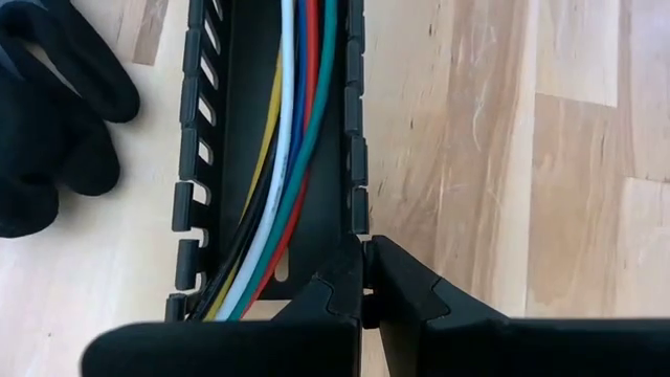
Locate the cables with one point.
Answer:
[281, 156]

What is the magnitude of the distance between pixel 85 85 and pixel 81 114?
12 millimetres

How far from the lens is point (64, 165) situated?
0.129 metres

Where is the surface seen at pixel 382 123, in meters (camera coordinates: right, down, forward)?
(0.021, -0.032, 0.156)

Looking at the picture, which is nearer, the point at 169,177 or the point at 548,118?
the point at 169,177

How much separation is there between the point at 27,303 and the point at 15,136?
0.065 metres

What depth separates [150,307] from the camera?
0.136m

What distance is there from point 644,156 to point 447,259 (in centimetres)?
11.5

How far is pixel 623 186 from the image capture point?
163 mm

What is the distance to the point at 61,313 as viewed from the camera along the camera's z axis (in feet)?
0.436

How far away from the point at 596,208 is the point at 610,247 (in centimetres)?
1.9

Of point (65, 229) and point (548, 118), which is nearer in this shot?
point (65, 229)

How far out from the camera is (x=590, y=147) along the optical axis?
164 millimetres

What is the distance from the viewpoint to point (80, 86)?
5.37 inches

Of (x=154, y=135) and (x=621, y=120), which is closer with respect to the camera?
(x=154, y=135)

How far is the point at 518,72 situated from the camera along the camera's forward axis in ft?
0.544

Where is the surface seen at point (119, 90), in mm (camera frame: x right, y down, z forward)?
(-91, -42, 141)

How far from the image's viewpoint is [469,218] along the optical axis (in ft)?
0.505
